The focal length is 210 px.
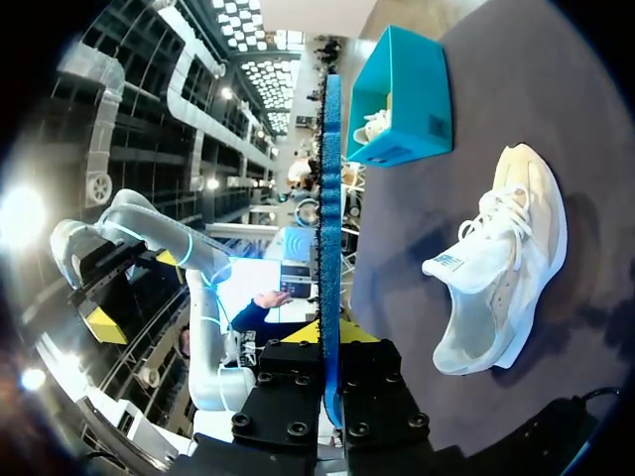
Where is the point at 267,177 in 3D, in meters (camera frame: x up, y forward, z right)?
(2.648, 7.691, -2.534)

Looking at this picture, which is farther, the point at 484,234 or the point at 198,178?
the point at 198,178

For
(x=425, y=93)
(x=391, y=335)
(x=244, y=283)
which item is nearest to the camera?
(x=425, y=93)

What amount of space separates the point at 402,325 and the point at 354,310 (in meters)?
0.458

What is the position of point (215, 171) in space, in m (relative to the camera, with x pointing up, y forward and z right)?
(2.648, 6.420, -4.200)

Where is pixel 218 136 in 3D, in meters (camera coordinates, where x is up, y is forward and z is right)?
(3.819, 5.910, -3.998)

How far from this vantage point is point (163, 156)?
3923mm

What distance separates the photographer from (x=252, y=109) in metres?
6.881

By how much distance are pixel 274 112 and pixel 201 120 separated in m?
3.013

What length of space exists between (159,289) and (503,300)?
21.112 ft

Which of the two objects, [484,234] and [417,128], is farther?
[417,128]

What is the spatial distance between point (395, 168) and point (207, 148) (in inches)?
296.63

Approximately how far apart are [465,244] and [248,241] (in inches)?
288.17

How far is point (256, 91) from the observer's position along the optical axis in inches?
247.08

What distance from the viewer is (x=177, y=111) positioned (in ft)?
11.732

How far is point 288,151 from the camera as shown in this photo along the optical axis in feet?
23.397

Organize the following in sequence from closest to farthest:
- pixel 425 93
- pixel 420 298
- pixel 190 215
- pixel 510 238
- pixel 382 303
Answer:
pixel 510 238
pixel 425 93
pixel 420 298
pixel 382 303
pixel 190 215

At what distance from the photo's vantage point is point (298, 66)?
5346 mm

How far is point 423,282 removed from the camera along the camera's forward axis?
43.4 cm

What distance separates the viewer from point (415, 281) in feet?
1.537

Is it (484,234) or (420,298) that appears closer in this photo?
(484,234)

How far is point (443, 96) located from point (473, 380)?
52.7cm

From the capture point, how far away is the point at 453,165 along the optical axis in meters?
0.335
